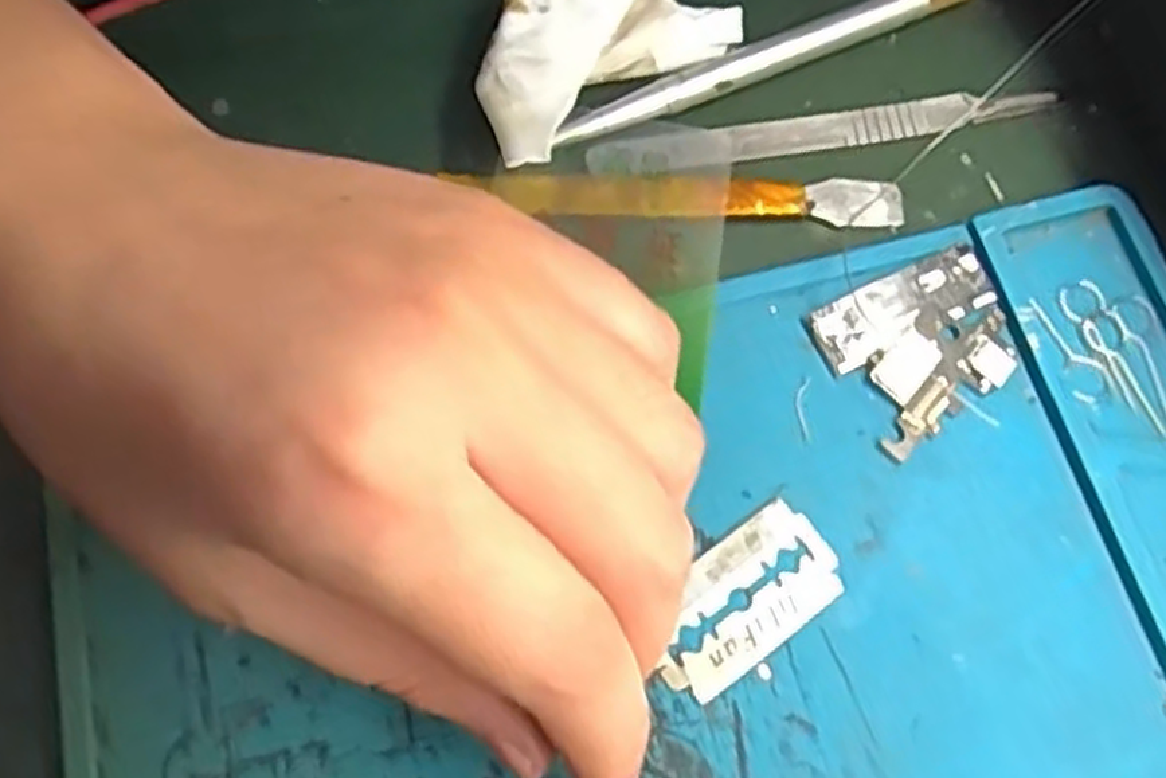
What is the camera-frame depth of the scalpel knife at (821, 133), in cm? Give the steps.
Edges: (587, 154), (1050, 106)
True span across the line of sight ≈ 11.2 cm
Span in pixels = sqrt((1050 - 587)^2 + (154 - 106)^2) = 465 px
Focal length ≈ 1050 px
Depth = focal length * true span / span in pixels = 1050 * 11.2 / 465 = 25.3 cm
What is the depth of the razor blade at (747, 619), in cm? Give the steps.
Edges: (658, 675), (821, 535)
True span across the line of sight ≈ 4.3 cm
Span in pixels = sqrt((821 - 658)^2 + (675 - 535)^2) = 215 px
Depth = focal length * true span / span in pixels = 1050 * 4.3 / 215 = 21.0 cm
